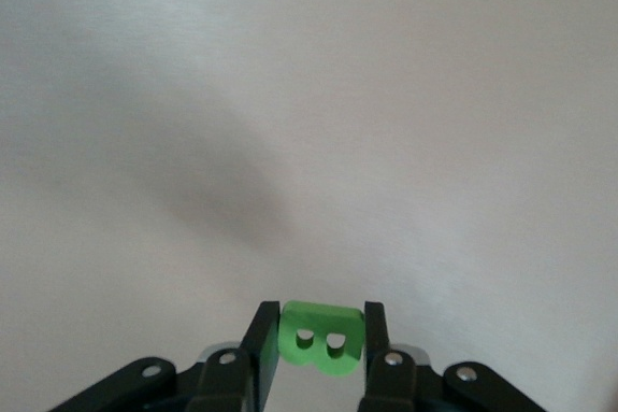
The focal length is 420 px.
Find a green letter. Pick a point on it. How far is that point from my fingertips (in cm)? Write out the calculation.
Where the fingertips would meet: at (321, 338), depth ≈ 16.4 cm
Green letter: at (320, 338), depth ≈ 14.3 cm
Forward = object depth − fingertip depth = 14.3 − 16.4 = -2.1 cm
Right of the fingertips ≈ 0.1 cm
Down from the fingertips ≈ -0.8 cm
Total distance = √(forward² + right² + down²) = √((-2.1)² + 0.1² + (-0.8)²) = 2.2 cm
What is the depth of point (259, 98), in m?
0.218
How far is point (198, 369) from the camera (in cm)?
12.0
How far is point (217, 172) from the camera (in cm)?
21.9
